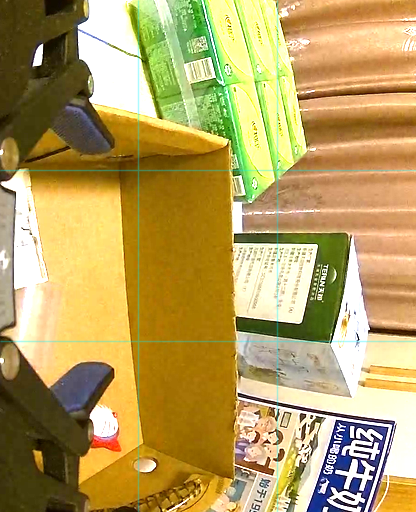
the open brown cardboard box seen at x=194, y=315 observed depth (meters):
0.310
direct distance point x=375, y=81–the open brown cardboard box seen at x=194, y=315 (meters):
1.233
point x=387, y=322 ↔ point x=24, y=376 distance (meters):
1.344
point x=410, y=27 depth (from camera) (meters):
0.972
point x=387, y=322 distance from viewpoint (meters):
1.180
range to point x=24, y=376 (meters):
0.063
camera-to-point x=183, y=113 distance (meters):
0.364
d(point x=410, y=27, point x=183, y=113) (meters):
1.246
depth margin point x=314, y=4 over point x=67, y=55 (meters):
1.074
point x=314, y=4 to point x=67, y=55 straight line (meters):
1.554
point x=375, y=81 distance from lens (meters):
1.092
